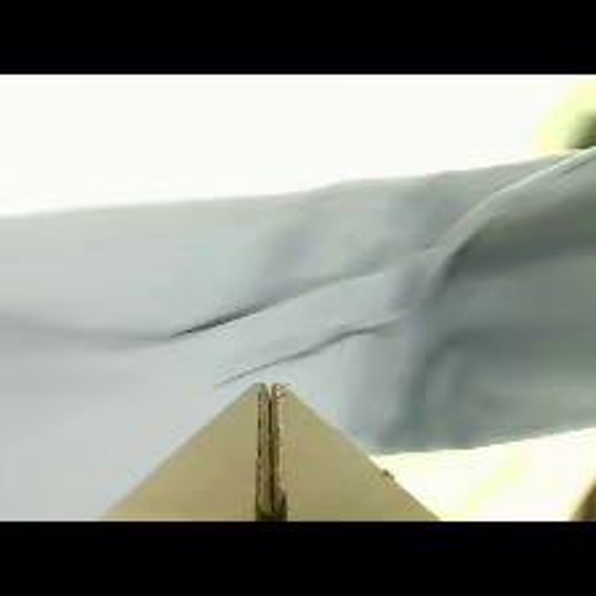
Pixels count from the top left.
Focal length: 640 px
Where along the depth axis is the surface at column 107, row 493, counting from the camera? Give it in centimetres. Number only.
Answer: 31.8
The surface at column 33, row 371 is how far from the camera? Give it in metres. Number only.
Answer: 0.288
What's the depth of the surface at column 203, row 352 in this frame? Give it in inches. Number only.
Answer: 13.3
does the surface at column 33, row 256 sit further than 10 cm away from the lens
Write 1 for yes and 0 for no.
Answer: 1
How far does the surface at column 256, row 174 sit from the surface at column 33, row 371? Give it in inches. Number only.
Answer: 5.9
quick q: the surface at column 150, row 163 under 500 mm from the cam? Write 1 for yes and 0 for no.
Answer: 1
